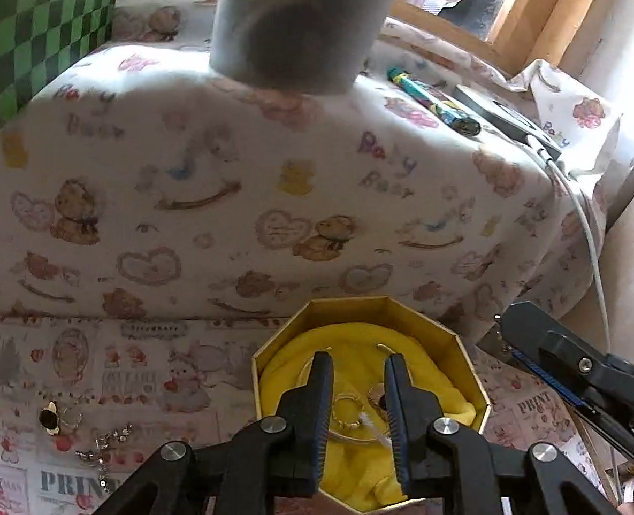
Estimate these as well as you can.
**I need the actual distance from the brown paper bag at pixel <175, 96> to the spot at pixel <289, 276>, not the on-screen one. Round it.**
not found

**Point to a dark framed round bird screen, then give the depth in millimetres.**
dark framed round bird screen not found

**Where in the image do you see the blurred grey tub, and how far from the camera (in millimetres)?**
<298, 7>, 103mm

